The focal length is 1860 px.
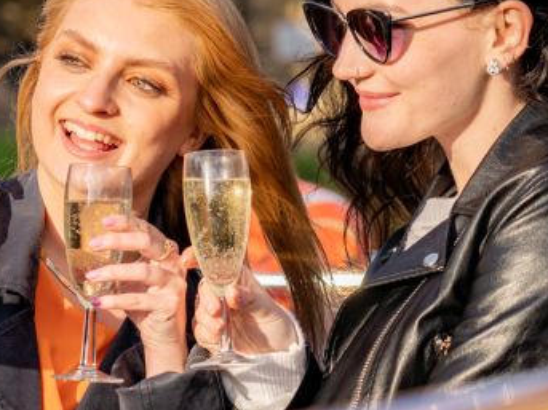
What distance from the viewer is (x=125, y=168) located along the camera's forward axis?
2.82m

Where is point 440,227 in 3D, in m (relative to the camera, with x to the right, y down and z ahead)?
(0.25, 0.03, 2.80)

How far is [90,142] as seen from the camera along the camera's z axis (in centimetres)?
312

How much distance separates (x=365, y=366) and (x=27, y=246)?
0.70 metres

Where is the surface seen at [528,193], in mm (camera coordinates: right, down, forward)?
(366, -17, 2704)

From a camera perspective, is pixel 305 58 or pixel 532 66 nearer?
pixel 532 66

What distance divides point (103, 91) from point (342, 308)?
0.57 m

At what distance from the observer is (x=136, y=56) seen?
3.16 meters

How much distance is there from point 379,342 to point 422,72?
0.48 meters

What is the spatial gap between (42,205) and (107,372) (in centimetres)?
34

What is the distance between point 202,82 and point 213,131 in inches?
3.8

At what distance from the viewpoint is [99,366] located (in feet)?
10.2

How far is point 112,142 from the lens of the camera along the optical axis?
3.13 meters

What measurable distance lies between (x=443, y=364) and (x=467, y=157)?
0.53m

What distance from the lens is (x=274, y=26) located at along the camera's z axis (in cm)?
2200

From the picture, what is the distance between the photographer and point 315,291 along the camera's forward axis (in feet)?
11.3

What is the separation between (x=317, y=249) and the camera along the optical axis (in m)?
3.48

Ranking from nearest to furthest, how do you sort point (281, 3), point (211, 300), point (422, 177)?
1. point (211, 300)
2. point (422, 177)
3. point (281, 3)

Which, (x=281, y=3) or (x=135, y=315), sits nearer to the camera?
(x=135, y=315)

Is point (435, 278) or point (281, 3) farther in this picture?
point (281, 3)

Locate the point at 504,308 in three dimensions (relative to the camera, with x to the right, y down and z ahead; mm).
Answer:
(316, 143, 2582)

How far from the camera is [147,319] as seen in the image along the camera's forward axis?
2902mm

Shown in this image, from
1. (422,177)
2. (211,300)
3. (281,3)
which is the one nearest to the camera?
(211,300)
